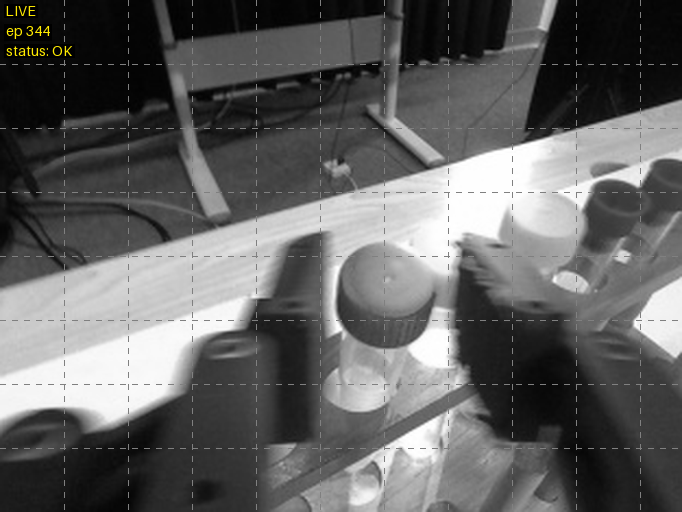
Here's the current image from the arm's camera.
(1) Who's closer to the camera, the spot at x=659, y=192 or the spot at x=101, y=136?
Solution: The closer one is the spot at x=659, y=192.
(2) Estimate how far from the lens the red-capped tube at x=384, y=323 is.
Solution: Roughly 8 cm from the viewpoint.
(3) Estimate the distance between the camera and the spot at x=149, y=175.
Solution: The camera is 159 cm from the spot at x=149, y=175.
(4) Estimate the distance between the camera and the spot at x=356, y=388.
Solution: 10 cm or so.
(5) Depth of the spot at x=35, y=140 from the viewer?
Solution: I'd say 175 cm.
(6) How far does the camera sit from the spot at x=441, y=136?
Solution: Depth: 180 cm.
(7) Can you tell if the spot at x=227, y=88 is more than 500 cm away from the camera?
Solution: No
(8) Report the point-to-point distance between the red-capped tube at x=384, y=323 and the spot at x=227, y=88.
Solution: Approximately 207 cm.
